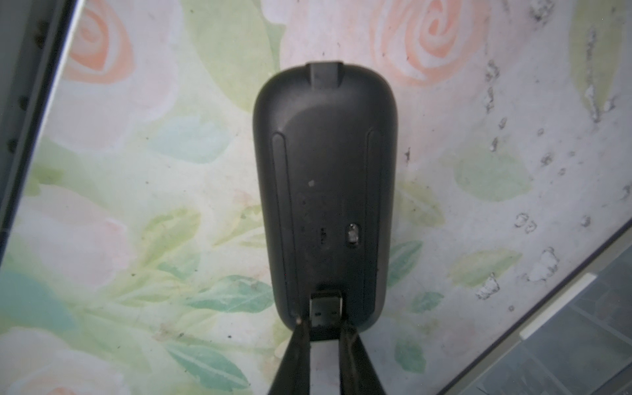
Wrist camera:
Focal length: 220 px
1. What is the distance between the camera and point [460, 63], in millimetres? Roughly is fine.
around 98 millimeters
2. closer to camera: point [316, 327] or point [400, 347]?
point [316, 327]
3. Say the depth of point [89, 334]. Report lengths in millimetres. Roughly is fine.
around 123 millimeters
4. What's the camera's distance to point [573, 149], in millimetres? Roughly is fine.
around 114 millimeters
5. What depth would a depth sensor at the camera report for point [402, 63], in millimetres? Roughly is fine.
around 96 millimeters
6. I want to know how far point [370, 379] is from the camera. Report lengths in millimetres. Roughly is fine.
around 64 millimeters
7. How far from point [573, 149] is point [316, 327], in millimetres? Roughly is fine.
around 153 millimeters
